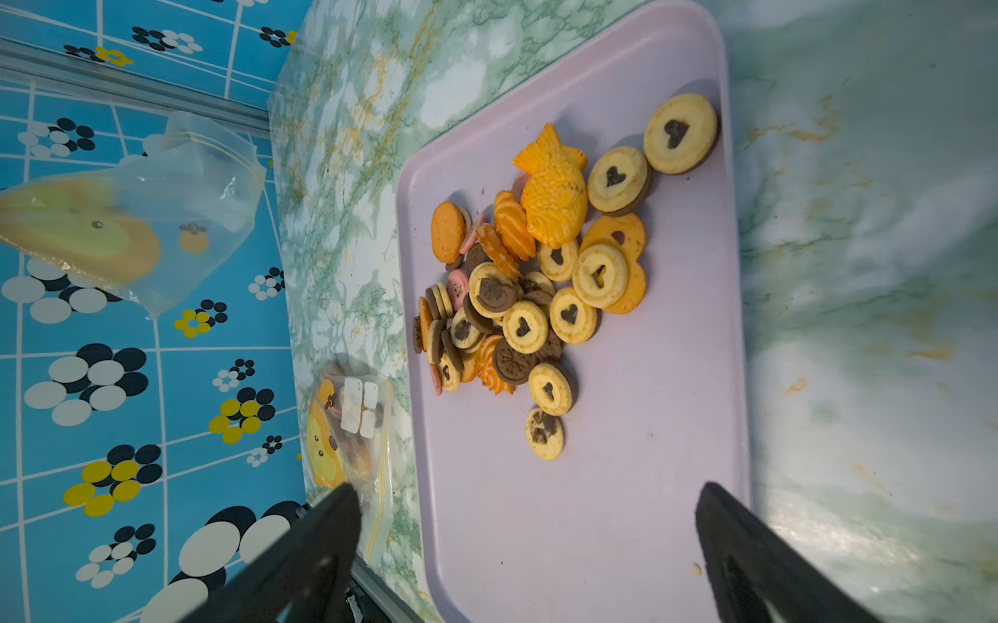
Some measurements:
**Camera-to-ziploc bag @ <348, 437> range?**
39.5 centimetres

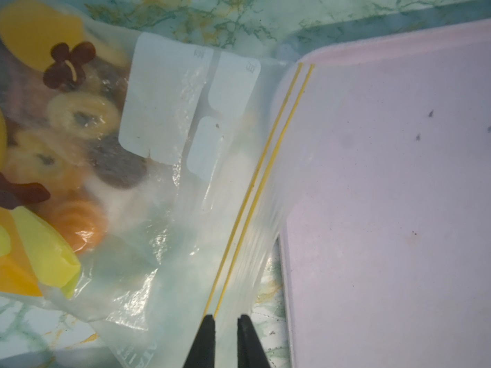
**Camera-to-double yellow zip strip @ <276, 149> range?**
14.8 centimetres

